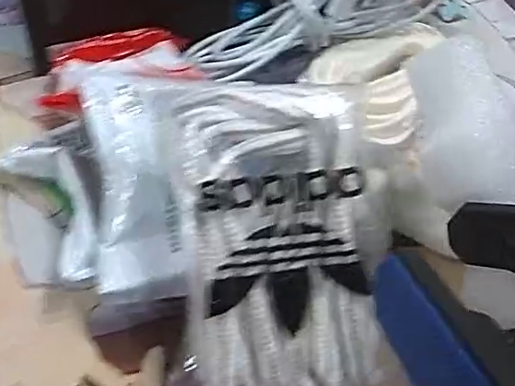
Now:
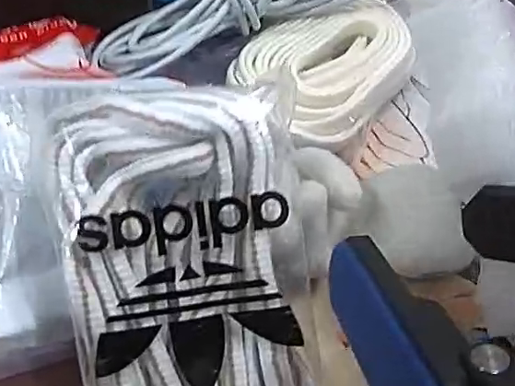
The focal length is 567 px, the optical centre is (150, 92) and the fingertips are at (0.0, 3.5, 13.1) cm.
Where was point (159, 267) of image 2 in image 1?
[260, 226]
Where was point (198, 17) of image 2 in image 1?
[276, 33]
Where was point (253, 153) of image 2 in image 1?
[338, 137]
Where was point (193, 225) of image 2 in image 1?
[288, 192]
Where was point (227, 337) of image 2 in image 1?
[311, 287]
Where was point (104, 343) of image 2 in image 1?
[216, 287]
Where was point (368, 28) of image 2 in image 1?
[418, 49]
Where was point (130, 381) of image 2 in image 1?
[229, 325]
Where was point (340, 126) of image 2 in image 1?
[395, 131]
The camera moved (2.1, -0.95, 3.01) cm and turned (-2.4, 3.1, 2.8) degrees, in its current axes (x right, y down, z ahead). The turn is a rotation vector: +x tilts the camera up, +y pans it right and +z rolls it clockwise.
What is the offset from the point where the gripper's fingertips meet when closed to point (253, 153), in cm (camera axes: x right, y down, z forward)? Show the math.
In image 1: (338, 137)
Lens distortion: too large to triangulate
Estimated depth ≈ 12.1 cm
Right of the camera = (x - centre x) * depth / focal length = (253 - 150) * 12.1 / 567 = 2.2 cm
Down from the camera = (y - centre y) * depth / focal length = (153 - 92) * 12.1 / 567 = 1.3 cm
Offset = (right, down, depth) - fingertips = (2.2, 1.3, 12.1) - (0.0, 3.5, 13.1) = (2.2, -2.2, -1.0) cm
If I closed now, would that point be between the fingertips? no
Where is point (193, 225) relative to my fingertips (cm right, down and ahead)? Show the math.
In image 1: (288, 192)
Lens distortion: too large to triangulate
Estimated depth ≈ 11.8 cm
Right of the camera = (x - centre x) * depth / focal length = (193 - 150) * 11.8 / 567 = 0.9 cm
Down from the camera = (y - centre y) * depth / focal length = (225 - 92) * 11.8 / 567 = 2.8 cm
Offset = (right, down, depth) - fingertips = (0.9, 2.8, 11.8) - (0.0, 3.5, 13.1) = (0.9, -0.7, -1.3) cm
If I closed now, would that point be between the fingertips? yes
